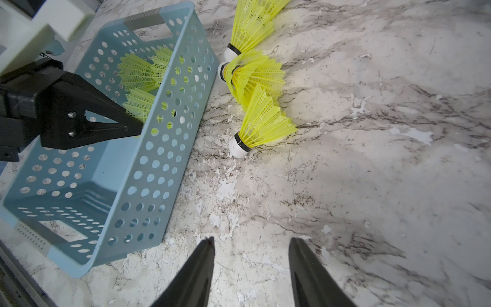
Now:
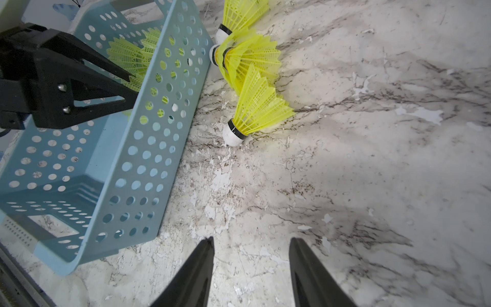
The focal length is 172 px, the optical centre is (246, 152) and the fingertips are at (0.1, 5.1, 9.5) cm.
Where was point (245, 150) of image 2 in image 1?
[249, 162]
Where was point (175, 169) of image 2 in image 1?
[180, 178]
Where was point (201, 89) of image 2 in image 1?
[206, 102]
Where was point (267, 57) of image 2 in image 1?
[272, 76]
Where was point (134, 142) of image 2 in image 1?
[145, 152]
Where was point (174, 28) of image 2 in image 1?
[184, 49]
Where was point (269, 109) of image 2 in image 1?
[274, 125]
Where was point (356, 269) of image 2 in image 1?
[353, 278]
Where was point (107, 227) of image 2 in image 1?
[118, 232]
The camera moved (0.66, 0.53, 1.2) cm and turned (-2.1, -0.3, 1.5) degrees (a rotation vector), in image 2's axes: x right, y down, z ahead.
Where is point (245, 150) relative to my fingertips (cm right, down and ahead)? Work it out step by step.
Same point in image 1: (249, 162)
Lens distortion: small
Corrected for the turn = (249, 162) rotated by (2.1, 0.3, -1.5) degrees = (250, 156)
Shift in y = 156 - 150 = 6 px, too small to triangulate
Estimated depth ≈ 20.2 cm
Right of the camera = (x - centre x) * depth / focal length = (245 - 246) * 20.2 / 172 = -0.1 cm
Down from the camera = (y - centre y) * depth / focal length = (150 - 152) * 20.2 / 172 = -0.2 cm
Offset = (right, down, depth) - fingertips = (-0.1, -0.2, 20.2) - (0.1, 5.1, 9.5) = (-0.2, -5.3, 10.7) cm
Is that point where the fingertips would close? no
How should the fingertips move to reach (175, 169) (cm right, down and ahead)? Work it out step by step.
Same point in image 1: (180, 178)
Lens distortion: small
Corrected for the turn = (180, 178) rotated by (2.1, 0.3, -1.5) degrees = (182, 173)
Shift in x = 182 - 175 = 7 px, too small to triangulate
Estimated depth ≈ 21.5 cm
Right of the camera = (x - centre x) * depth / focal length = (175 - 246) * 21.5 / 172 = -8.9 cm
Down from the camera = (y - centre y) * depth / focal length = (169 - 152) * 21.5 / 172 = 2.1 cm
Offset = (right, down, depth) - fingertips = (-8.9, 2.1, 21.5) - (0.1, 5.1, 9.5) = (-9.0, -3.0, 12.0) cm
Is that point where the fingertips would close? no
